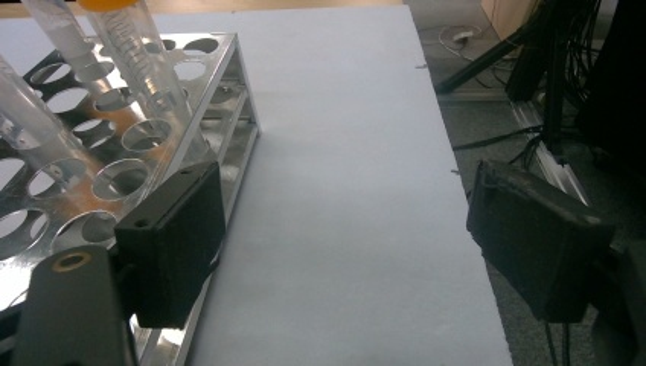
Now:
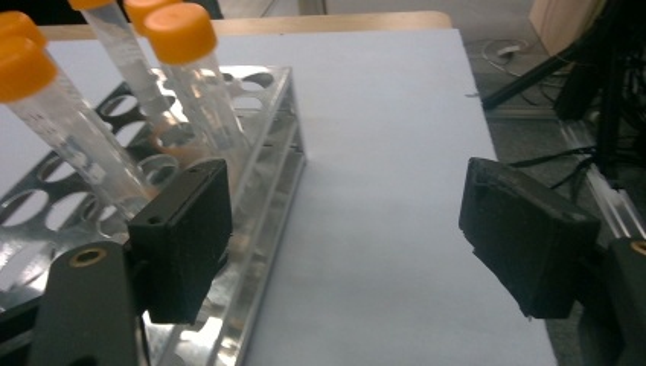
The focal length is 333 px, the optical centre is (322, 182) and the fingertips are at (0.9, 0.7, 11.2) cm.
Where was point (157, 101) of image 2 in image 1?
[93, 68]
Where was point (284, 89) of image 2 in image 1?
[228, 53]
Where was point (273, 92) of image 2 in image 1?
[217, 56]
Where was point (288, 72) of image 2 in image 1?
[234, 38]
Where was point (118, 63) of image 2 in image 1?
[47, 29]
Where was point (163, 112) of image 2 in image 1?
[100, 78]
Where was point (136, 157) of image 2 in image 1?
[69, 123]
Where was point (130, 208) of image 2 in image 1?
[65, 176]
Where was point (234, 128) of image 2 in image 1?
[176, 92]
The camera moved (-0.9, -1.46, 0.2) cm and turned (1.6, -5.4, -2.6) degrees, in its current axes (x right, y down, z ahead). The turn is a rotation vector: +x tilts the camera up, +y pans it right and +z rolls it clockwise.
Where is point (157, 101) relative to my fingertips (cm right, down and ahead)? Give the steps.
Same point in image 1: (93, 68)
Lens distortion: small
With the camera's turn undone = (93, 68) rotated by (-1.6, 5.4, 2.6) degrees = (143, 75)
Disparity in y = 75 - 101 = -26 px
Pixels from centre = 75 - 182 = -107 px
Depth = (focal length * move down - pixels from centre * move ahead) / disparity = (333 * (-1.46) - (-107) * 0.2) / (-26) = (-486.18 - (-21.4)) / (-26) = -464.78 / (-26) = 17.9 cm
Right of the camera = (x - centre x) * depth / focal length = (157 - 322) * 17.9 / 333 = -8.9 cm
Down from the camera = (y - centre y) * depth / focal length = (101 - 182) * 17.9 / 333 = -4.4 cm
From the fingertips = (right, down, depth) - fingertips = (-8.9, -4.4, 17.9) - (0.9, 0.7, 11.2) = (-9.8, -5.1, 6.7) cm
Between the fingers? no
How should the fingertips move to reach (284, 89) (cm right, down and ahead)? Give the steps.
Same point in image 1: (228, 53)
Lens distortion: small
With the camera's turn undone = (228, 53) rotated by (-1.6, 5.4, 2.6) degrees = (267, 63)
Disparity in y = 63 - 89 = -26 px
Pixels from centre = 63 - 182 = -119 px
Depth = (focal length * move down - pixels from centre * move ahead) / disparity = (333 * (-1.46) - (-119) * 0.2) / (-26) = (-486.18 - (-23.8)) / (-26) = -462.38 / (-26) = 17.8 cm
Right of the camera = (x - centre x) * depth / focal length = (284 - 322) * 17.8 / 333 = -2.0 cm
Down from the camera = (y - centre y) * depth / focal length = (89 - 182) * 17.8 / 333 = -5.0 cm
From the fingertips = (right, down, depth) - fingertips = (-2.0, -5.0, 17.8) - (0.9, 0.7, 11.2) = (-2.9, -5.7, 6.6) cm
Between the fingers? no
